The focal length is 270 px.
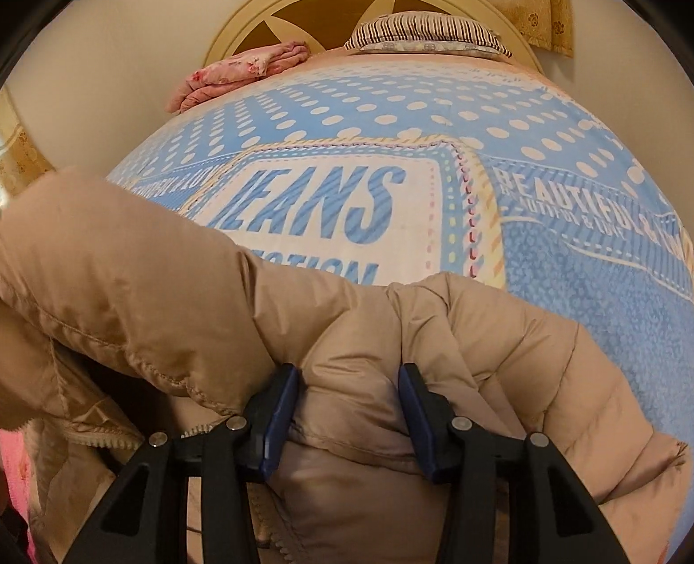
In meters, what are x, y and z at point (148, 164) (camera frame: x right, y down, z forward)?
(-0.469, -0.287, 0.476)

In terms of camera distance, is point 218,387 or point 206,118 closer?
point 218,387

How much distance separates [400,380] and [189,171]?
42.6 cm

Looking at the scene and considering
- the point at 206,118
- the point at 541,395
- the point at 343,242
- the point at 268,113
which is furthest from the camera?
the point at 206,118

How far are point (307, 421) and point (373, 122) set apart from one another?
1.142 ft

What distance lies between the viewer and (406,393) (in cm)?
8.7

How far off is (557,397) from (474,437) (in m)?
0.056

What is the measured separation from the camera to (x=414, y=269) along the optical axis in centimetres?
16.8

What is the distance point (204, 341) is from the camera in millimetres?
77

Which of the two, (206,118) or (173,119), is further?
(173,119)

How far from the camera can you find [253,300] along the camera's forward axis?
0.094 m

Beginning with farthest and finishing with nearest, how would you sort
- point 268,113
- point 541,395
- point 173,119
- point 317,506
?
point 173,119 > point 268,113 > point 541,395 > point 317,506

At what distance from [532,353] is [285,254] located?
169 millimetres

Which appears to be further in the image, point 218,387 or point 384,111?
point 384,111

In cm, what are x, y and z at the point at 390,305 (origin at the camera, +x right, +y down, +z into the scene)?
(1.9, 1.0, 11.6)

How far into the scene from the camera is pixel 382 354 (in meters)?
0.099

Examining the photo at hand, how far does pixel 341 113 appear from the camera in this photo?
35.3 cm

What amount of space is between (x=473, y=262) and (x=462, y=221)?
0.116 feet

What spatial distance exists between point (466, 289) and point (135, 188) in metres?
0.595

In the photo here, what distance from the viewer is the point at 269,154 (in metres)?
0.307

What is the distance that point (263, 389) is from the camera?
0.292 ft

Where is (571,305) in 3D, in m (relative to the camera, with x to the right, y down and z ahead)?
(0.137, 0.012, 0.124)

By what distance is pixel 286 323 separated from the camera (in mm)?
97
